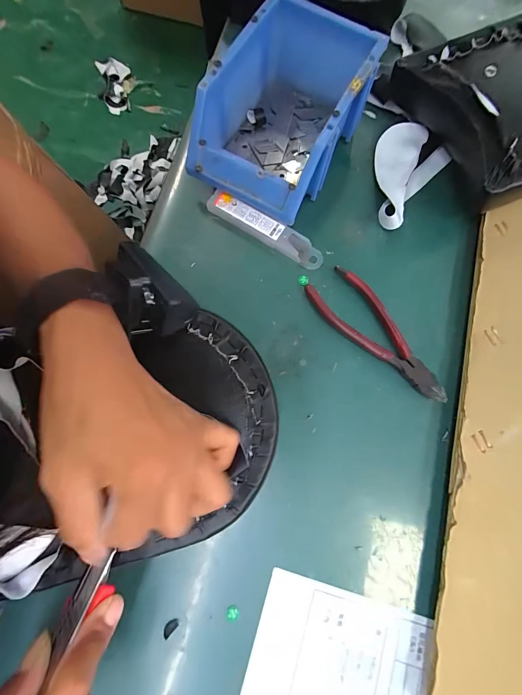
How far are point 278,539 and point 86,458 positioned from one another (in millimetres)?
177

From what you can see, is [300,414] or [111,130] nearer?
[300,414]

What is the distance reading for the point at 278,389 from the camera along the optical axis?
28.1 cm

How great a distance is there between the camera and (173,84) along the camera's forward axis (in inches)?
48.97

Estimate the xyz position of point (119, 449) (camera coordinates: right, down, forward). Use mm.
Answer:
(-67, 49, 146)

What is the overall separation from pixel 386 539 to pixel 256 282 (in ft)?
0.828

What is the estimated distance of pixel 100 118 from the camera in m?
1.200

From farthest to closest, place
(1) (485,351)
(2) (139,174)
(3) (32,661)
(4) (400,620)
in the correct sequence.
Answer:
(2) (139,174) > (1) (485,351) > (4) (400,620) > (3) (32,661)

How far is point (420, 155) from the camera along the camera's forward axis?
0.341m

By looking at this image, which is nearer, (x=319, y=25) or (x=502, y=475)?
(x=502, y=475)

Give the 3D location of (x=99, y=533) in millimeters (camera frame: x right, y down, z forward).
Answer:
(-81, 94, 155)

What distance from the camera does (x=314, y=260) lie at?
0.310 meters

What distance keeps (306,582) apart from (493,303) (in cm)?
29.8

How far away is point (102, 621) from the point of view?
0.168 metres

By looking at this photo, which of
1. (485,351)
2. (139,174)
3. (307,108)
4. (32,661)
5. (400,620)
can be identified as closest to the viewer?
(32,661)

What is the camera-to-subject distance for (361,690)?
229mm

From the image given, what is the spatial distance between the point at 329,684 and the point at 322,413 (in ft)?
0.650

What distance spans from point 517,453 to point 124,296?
0.333 m

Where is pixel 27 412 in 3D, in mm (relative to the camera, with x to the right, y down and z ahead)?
(-169, 47, 222)

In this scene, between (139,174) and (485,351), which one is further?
(139,174)

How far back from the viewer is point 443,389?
10.91 inches

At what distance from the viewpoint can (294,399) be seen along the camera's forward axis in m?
0.278

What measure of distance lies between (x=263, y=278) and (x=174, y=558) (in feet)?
0.832
